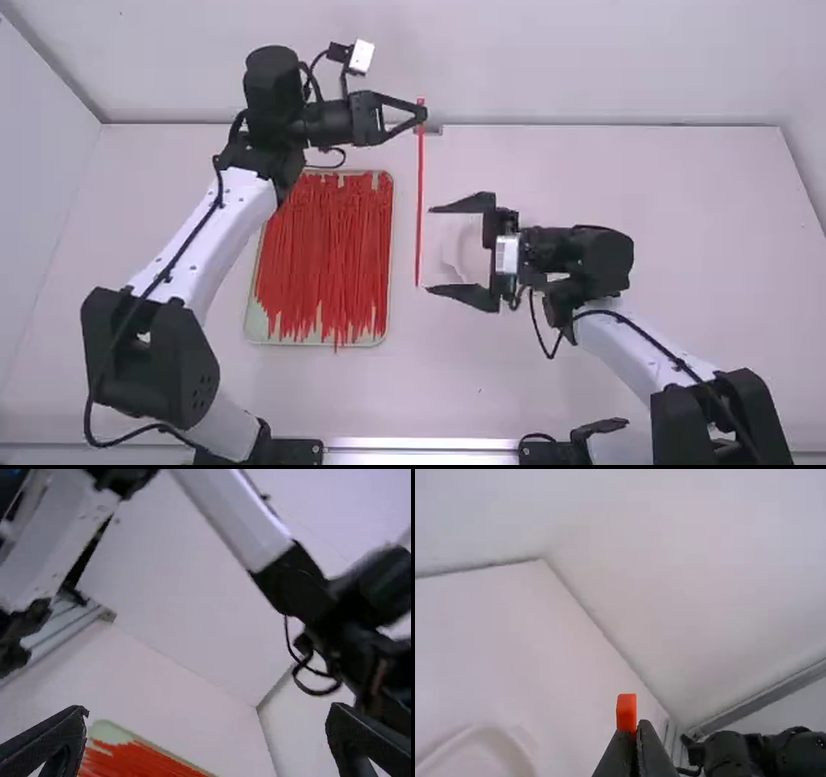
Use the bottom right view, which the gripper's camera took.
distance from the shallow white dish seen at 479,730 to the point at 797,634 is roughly 85.5 cm
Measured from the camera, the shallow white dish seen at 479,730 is 42.5 cm away.
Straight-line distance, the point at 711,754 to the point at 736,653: 67.2 cm.
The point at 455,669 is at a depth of 49.0 cm.
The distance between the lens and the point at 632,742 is 8.2 cm.
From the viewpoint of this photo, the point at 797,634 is 83.6 cm away.
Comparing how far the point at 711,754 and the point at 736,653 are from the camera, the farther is the point at 736,653.
